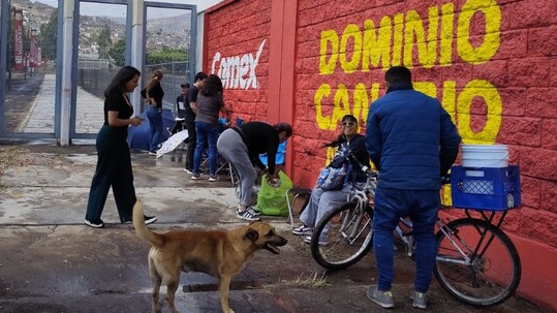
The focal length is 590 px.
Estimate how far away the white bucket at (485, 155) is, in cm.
407.8
